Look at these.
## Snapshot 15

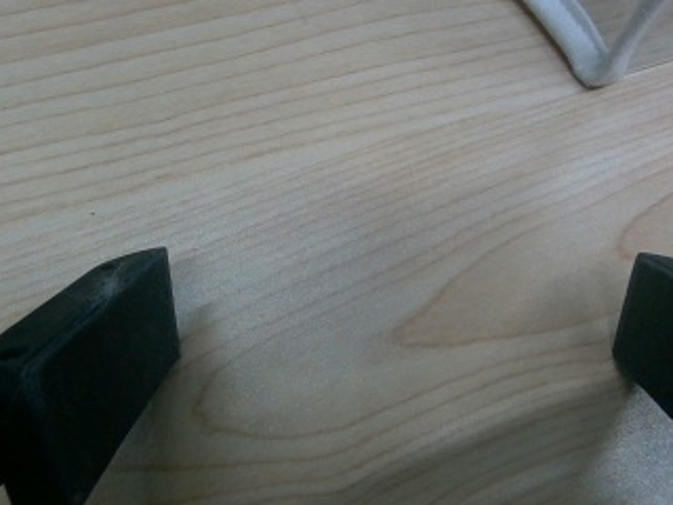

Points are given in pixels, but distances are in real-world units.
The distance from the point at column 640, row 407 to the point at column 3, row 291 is 14.4 centimetres.
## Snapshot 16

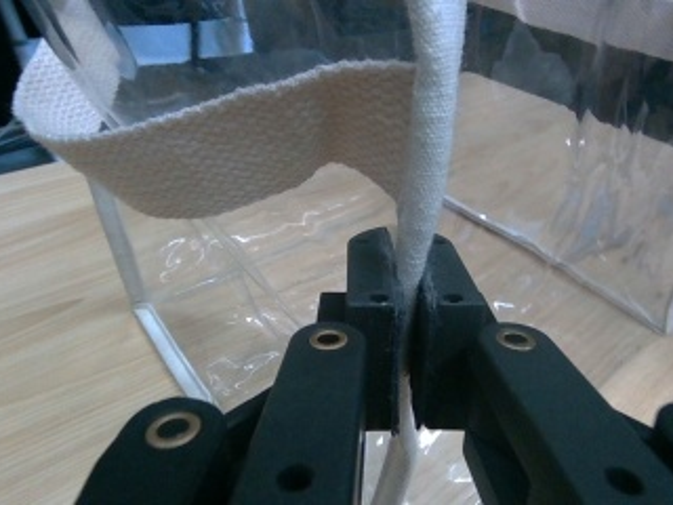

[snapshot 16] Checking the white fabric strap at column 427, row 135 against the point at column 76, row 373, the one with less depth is the white fabric strap at column 427, row 135.
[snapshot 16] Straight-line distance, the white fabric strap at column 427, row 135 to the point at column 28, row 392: 25.0 centimetres.
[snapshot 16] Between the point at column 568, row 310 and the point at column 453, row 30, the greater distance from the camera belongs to the point at column 568, row 310.
